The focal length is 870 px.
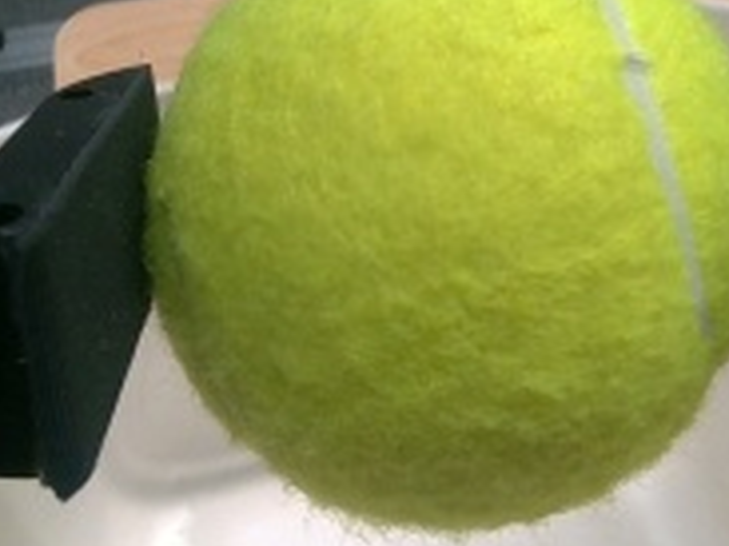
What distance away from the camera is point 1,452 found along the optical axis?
3.23 inches

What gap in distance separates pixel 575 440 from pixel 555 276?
1.5 centimetres

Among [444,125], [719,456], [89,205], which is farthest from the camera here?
[719,456]

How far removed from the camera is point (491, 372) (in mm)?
63

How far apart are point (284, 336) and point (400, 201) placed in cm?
1.4

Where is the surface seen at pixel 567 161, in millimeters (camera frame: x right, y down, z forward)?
(14, -8, 61)

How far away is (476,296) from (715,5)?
0.132m

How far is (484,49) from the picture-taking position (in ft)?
0.201

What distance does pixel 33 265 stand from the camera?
0.073 metres

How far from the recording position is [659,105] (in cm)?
6.4

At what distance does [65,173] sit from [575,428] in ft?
0.165

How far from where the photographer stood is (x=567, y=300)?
2.43 inches

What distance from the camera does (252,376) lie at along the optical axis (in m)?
0.071

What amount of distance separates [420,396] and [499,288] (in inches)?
0.41

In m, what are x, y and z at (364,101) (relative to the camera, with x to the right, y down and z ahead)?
(0.000, -0.012, 0.062)

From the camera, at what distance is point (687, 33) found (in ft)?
0.229

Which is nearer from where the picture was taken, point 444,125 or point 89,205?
point 444,125

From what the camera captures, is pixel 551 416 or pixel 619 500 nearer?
pixel 551 416

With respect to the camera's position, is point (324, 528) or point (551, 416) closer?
point (551, 416)

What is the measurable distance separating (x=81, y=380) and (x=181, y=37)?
1.081 ft

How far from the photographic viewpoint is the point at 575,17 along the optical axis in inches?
2.51

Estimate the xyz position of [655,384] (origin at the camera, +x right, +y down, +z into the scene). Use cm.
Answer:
(2.3, 0.9, 6.8)

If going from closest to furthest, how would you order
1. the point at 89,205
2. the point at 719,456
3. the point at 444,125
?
the point at 444,125
the point at 89,205
the point at 719,456
